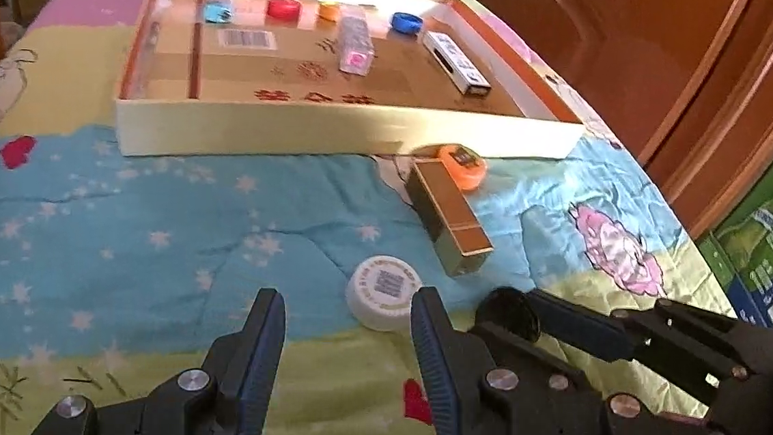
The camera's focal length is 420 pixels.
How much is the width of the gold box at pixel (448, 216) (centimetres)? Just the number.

2.4

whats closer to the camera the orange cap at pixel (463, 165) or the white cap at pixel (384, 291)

white cap

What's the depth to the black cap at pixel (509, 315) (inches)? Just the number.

6.5

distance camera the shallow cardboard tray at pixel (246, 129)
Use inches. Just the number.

7.7

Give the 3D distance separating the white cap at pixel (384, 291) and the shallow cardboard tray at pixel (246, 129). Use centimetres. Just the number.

10.0

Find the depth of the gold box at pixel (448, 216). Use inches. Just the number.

7.6

